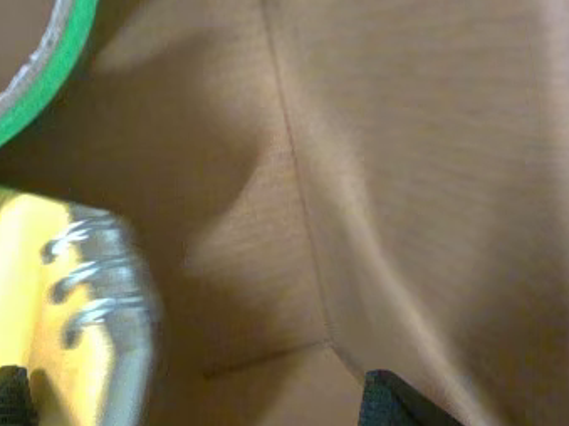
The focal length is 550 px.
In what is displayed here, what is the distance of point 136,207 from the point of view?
15.6 centimetres

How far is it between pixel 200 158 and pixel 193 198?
12 mm

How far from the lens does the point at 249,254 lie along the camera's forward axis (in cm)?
17.0

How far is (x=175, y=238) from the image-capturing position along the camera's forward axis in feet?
0.530

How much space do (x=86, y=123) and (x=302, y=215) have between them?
0.233 ft

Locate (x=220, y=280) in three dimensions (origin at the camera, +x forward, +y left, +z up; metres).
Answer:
(0.170, 0.020, -0.021)

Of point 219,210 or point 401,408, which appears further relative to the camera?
point 219,210

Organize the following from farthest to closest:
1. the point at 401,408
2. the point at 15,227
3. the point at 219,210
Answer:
the point at 219,210, the point at 15,227, the point at 401,408

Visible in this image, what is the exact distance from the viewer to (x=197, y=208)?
0.162 m

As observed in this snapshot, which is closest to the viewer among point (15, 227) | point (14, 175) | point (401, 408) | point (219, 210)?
point (401, 408)

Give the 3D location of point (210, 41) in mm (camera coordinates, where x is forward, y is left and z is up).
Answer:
(151, 21, 49)

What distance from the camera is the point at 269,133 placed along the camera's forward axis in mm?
163

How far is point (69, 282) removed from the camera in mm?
94

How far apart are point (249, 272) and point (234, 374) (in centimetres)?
3.5

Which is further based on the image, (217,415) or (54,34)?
(217,415)

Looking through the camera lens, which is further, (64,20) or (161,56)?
(161,56)

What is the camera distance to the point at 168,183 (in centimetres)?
15.7

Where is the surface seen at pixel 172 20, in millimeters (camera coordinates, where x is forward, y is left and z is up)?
(146, 31, 53)

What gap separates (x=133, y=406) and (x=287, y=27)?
0.101 metres

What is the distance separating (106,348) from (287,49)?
0.309 feet

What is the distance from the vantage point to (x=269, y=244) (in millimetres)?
172

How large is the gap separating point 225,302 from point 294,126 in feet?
0.193

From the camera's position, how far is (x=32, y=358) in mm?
97
